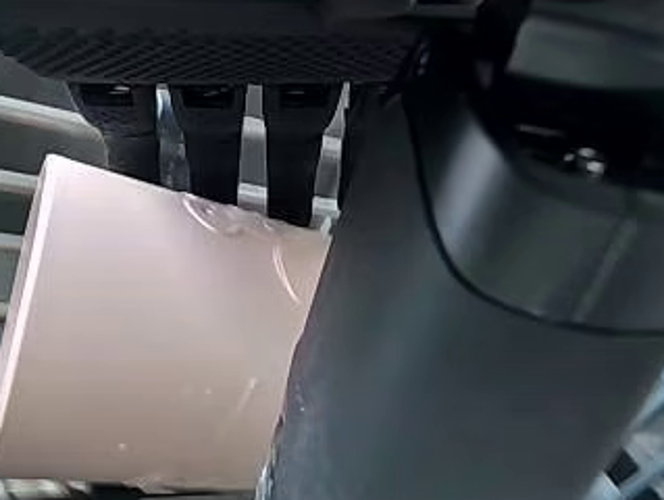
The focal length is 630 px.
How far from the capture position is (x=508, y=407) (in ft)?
0.229

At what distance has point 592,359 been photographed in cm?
6.5

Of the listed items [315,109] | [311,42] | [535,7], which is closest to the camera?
[535,7]

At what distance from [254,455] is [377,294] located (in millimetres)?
84

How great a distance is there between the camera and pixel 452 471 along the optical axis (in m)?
0.077

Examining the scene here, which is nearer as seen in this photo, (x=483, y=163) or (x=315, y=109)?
(x=483, y=163)

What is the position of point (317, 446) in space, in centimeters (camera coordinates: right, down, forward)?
(-0.2, 2.5, 8.3)

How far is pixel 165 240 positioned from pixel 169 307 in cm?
1.4

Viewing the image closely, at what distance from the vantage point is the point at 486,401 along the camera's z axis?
7.0 cm

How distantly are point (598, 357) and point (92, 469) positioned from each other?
10.8cm

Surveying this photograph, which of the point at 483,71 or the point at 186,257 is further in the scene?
the point at 186,257

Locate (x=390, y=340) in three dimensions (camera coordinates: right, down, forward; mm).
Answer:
(6, 10, 69)

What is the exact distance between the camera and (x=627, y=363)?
66 millimetres

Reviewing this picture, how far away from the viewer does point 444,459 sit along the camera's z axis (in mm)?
75

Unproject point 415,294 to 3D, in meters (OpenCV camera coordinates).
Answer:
(0.008, 0.004, 0.066)

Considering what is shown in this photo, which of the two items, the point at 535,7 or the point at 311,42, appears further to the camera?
the point at 311,42

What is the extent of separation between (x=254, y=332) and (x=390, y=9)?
90mm

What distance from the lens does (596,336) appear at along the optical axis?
0.064m

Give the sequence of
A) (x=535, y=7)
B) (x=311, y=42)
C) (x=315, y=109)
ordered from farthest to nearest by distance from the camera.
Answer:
(x=315, y=109) → (x=311, y=42) → (x=535, y=7)

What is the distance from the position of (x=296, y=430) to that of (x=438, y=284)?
3.5 centimetres

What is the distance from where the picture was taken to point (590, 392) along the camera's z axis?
6.8 centimetres

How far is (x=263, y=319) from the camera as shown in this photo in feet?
0.454

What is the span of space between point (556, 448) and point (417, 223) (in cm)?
3.0
